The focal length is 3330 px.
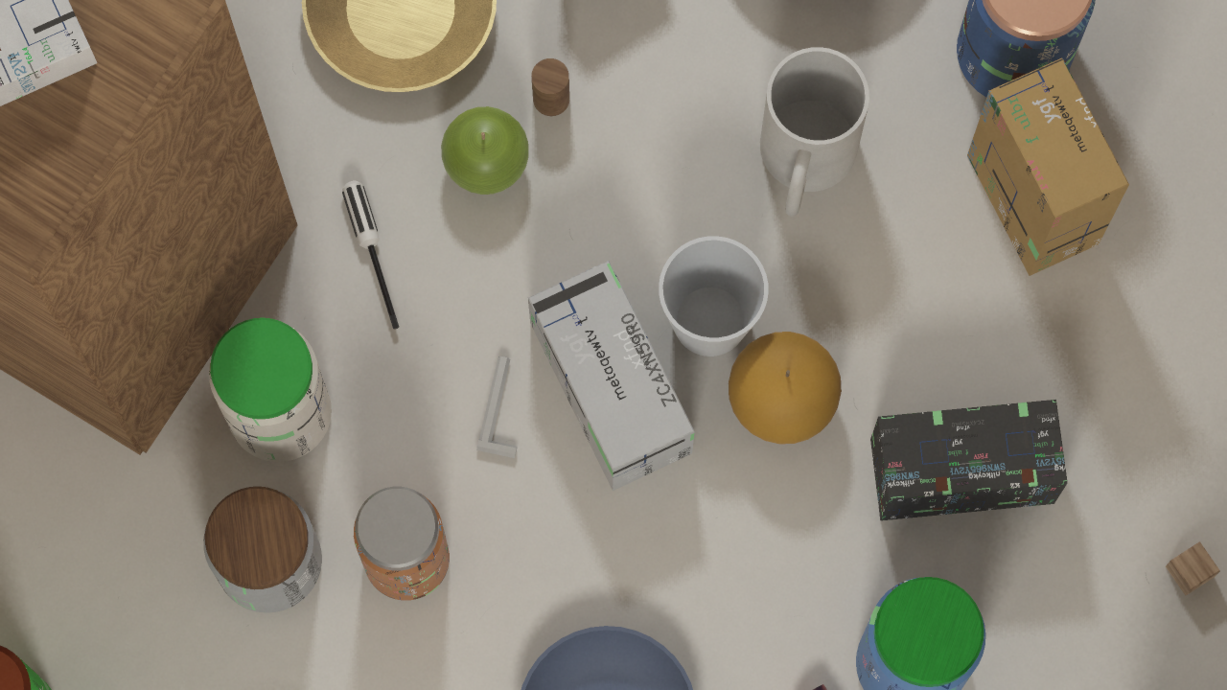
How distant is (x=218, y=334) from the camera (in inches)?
95.29

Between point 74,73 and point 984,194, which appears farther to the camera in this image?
point 984,194

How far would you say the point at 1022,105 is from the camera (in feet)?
7.625

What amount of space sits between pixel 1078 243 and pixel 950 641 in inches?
13.72

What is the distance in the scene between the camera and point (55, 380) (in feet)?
7.580

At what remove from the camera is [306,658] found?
2.379m

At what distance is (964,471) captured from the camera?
7.670 feet

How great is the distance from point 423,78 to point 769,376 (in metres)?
0.353

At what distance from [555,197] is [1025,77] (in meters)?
0.366

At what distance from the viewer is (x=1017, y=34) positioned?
2345 millimetres

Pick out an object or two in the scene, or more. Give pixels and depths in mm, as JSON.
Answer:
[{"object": "screwdriver", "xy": [366, 234], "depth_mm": 2441}, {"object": "jar", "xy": [921, 638], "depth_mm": 2236}]

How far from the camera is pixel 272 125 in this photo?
247.9 cm

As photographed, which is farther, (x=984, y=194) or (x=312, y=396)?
(x=984, y=194)

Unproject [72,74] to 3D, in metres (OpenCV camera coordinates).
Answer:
(-0.323, -0.162, 1.987)

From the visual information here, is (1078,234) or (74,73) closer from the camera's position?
(74,73)

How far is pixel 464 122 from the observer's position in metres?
2.422

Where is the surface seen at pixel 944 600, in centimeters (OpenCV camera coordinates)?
(22.3, 17.2, 224.2)

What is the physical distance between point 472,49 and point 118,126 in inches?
21.12
